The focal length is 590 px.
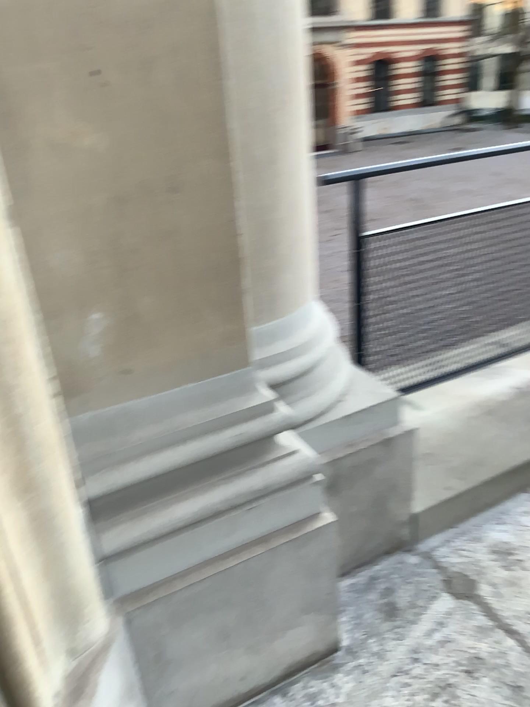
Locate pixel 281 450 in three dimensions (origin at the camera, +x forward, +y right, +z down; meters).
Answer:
(1.39, 0.04, 0.25)

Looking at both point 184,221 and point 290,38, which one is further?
point 290,38

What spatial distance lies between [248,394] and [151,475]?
28 centimetres

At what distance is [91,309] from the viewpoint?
3.73ft

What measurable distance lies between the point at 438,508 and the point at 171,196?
140cm

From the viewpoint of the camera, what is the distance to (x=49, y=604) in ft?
3.35

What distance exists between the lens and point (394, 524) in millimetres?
1870

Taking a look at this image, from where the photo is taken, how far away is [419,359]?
226 cm

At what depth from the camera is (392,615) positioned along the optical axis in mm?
1735

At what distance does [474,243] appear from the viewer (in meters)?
2.18

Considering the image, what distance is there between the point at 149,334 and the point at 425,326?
1.30 metres

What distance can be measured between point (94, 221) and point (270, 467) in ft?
2.19

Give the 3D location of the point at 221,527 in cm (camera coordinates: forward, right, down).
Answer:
(134, -10, 41)

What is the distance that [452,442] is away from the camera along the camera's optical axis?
2.23m

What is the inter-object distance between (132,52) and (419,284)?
139 cm

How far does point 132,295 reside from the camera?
1.16 metres

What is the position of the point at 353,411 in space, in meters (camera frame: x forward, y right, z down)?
(1.68, 0.26, 0.19)

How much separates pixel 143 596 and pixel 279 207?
3.13 ft

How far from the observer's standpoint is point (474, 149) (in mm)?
1981

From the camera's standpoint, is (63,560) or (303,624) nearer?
(63,560)

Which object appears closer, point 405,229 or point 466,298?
point 405,229

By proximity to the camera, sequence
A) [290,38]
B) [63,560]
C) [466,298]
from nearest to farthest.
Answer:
[63,560] → [290,38] → [466,298]

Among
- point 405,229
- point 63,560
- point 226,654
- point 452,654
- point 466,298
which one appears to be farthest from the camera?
point 466,298
